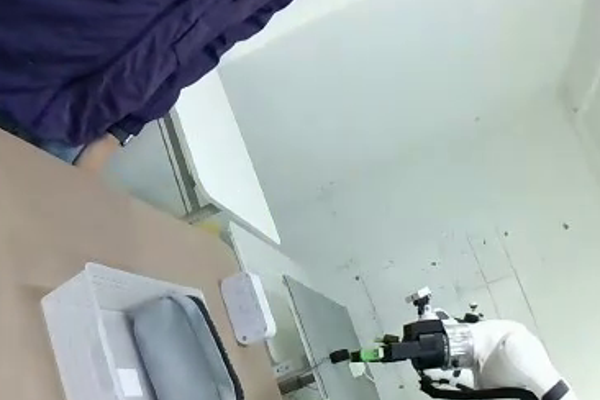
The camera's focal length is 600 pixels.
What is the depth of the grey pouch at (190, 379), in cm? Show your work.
Physical size ≈ 10.5 cm
Endpoints: (154, 394), (231, 364)
Size in the image = √((231 − 154)² + (394 − 364)²) = 83 px
Depth = focal length × physical size / size in the image = 600 × 10.5 / 83 = 75.9 cm
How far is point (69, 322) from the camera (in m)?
0.590
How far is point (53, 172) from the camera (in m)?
0.737
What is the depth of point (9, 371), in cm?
52.5
